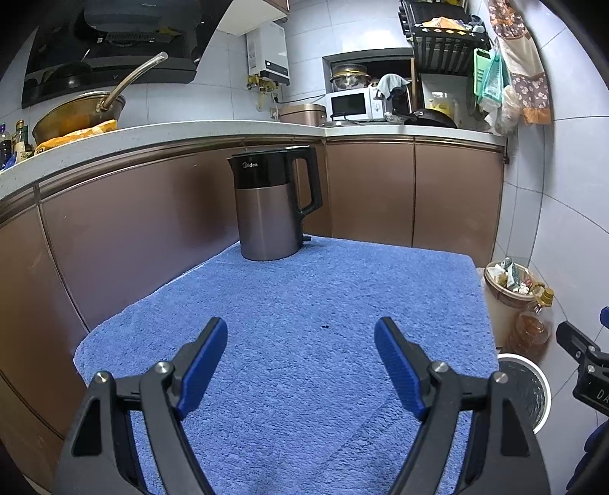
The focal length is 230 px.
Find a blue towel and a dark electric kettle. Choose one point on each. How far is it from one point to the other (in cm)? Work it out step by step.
Blue towel: pixel (301, 411), depth: about 19.3 cm
Dark electric kettle: pixel (269, 215), depth: about 49.1 cm
Gap in the image plane: about 24.8 cm
Depth gap = 49.1 - 19.3 = 29.8 cm
Distance = sqrt(gap in the image plane^2 + depth gap^2) = sqrt(24.8^2 + 29.8^2) = 38.8 cm
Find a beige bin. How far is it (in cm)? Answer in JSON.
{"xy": [309, 114], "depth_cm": 130.0}
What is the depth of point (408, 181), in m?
0.98
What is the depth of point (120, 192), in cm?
33.9
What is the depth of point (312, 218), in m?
1.07
